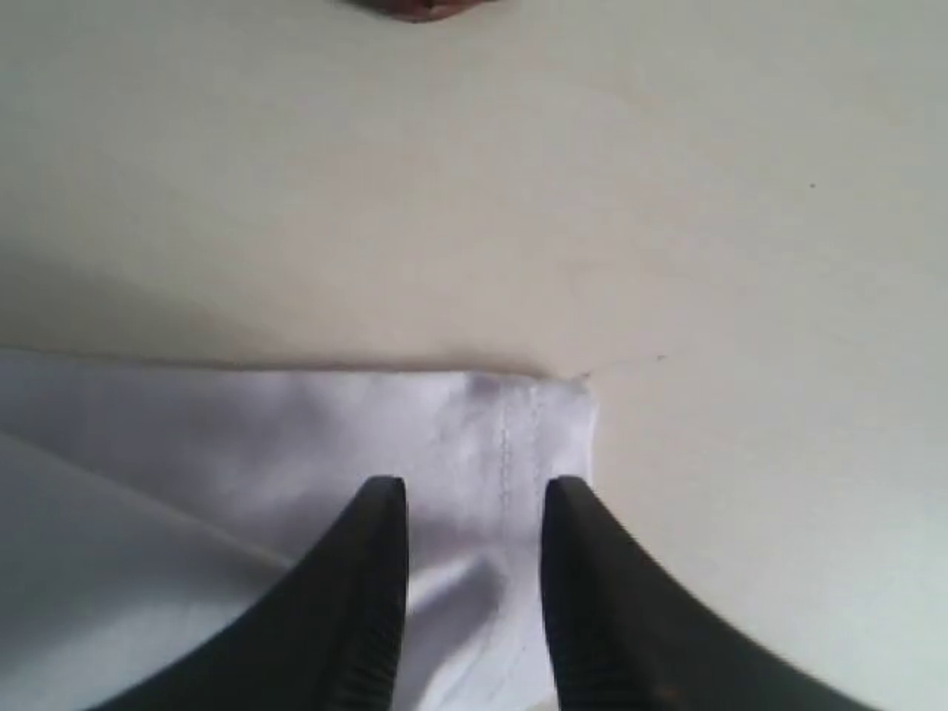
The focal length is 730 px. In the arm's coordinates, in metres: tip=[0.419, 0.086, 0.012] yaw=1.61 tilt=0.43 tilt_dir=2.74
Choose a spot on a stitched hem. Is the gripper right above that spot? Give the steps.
Stitched hem: pixel (511, 430)
Spot straight below the gripper: (437, 487)
Error right in the picture ≈ 0.015 m
Error up in the picture ≈ 0.011 m
Picture right, in the arm's axes = (cos(yaw), sin(yaw)) = (cos(1.61), sin(1.61)) = (-0.039, 0.999)
Picture up, in the arm's axes = (-sin(yaw), cos(yaw)) = (-0.999, -0.039)
Move = error right * picture right + error up * picture up = 0.015 * (-0.039, 0.999) + 0.011 * (-0.999, -0.039) = (-0.012, 0.015) m
Goal = tip + move = (0.419, 0.086) + (-0.012, 0.015) = (0.407, 0.101) m
Length of the move = sqrt((-0.012)^2 + 0.015^2) = 0.019 m
Lined up (within 0.02 m)? 0.019 < 0.02, so yes
